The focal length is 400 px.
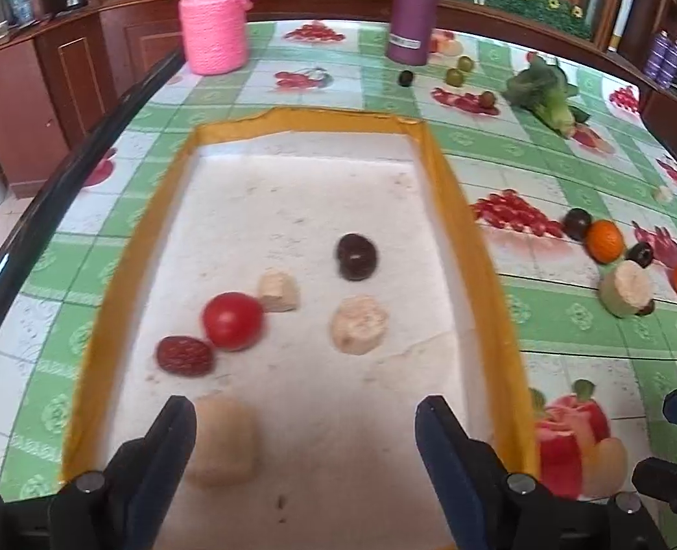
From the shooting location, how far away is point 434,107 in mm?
407

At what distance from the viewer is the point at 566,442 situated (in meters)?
0.183

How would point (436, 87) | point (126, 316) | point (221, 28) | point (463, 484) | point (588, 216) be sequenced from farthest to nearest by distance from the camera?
point (436, 87) → point (221, 28) → point (588, 216) → point (126, 316) → point (463, 484)

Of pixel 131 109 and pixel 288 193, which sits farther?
pixel 131 109

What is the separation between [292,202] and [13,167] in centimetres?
164.9

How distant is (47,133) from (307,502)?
1.565 metres

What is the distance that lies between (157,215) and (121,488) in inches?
7.65

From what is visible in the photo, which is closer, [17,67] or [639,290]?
[639,290]

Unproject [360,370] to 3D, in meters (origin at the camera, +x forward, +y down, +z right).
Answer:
(0.201, 0.049, 0.012)

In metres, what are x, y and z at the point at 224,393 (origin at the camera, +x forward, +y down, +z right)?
(0.184, 0.058, -0.056)

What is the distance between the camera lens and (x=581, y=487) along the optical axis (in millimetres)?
166

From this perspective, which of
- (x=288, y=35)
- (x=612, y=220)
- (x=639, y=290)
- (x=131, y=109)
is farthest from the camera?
(x=288, y=35)

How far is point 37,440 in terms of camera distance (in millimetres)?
151

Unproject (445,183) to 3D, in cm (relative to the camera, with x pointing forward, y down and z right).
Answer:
(25.3, -6.1, 7.1)

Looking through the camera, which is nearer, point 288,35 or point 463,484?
point 463,484

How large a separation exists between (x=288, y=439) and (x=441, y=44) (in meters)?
0.606

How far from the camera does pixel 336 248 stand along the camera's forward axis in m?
0.236

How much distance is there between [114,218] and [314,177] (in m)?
0.154

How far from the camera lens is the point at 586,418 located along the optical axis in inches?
7.56

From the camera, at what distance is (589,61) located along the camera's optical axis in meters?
1.084

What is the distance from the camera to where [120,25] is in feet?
3.310

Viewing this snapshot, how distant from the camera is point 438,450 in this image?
0.093 meters

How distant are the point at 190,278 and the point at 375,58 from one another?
432 millimetres
